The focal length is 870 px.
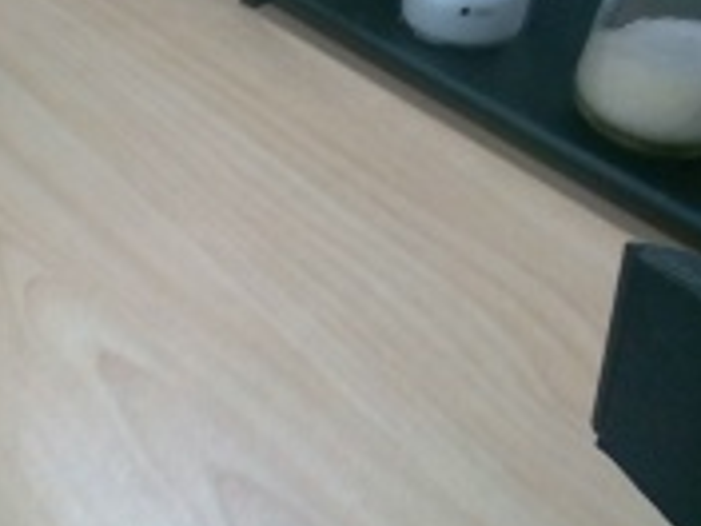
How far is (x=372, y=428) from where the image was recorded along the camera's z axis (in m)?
0.253

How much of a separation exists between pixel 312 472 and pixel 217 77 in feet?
0.705

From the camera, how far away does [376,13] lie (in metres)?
0.420

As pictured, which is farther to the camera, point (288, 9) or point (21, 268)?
point (288, 9)

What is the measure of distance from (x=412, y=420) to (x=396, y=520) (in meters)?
0.033

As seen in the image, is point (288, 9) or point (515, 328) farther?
point (288, 9)

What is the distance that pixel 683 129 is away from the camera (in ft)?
1.129

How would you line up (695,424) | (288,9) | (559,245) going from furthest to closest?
1. (288,9)
2. (559,245)
3. (695,424)

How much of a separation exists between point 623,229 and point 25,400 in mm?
213

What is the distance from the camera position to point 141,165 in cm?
33.9

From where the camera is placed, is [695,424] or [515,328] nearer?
[695,424]

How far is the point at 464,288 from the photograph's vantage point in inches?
11.76

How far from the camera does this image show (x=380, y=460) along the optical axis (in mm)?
246

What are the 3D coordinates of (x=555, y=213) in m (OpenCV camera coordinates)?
(0.071, -0.018, 0.332)

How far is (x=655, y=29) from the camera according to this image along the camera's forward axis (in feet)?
1.079

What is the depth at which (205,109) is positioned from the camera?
0.372 meters

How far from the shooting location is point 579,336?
28.7cm

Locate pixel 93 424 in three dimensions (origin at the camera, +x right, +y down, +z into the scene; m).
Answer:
(-0.074, 0.047, 0.244)

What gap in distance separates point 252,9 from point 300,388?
252 mm

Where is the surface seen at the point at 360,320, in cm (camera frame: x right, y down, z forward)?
(0.2, 1.8, 28.5)

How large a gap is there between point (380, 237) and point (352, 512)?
4.39 inches

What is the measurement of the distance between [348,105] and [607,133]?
102 mm

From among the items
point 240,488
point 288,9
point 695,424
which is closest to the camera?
point 695,424
